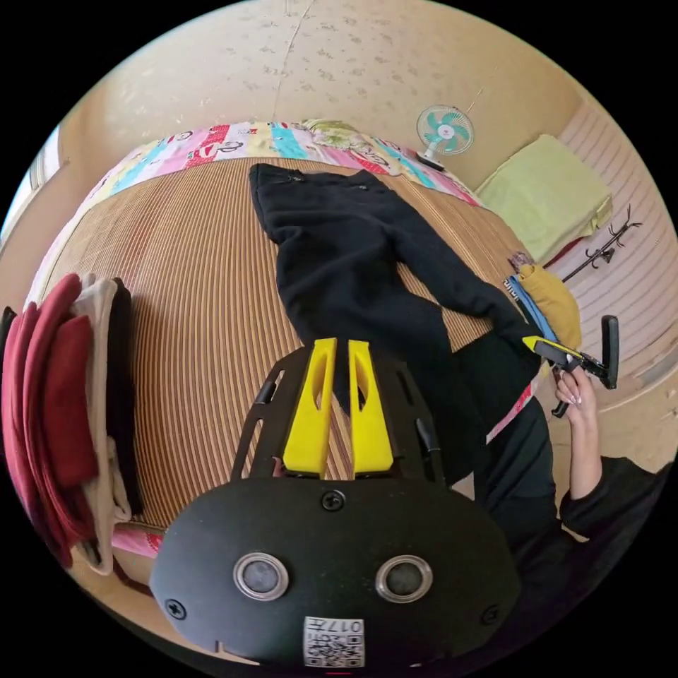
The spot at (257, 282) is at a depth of 0.275 m.
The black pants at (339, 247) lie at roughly 0.310 m from the camera.
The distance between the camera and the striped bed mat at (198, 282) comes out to 0.252 m.
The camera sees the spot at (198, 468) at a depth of 0.164 m.
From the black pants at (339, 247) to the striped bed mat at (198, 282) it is 0.234 m.
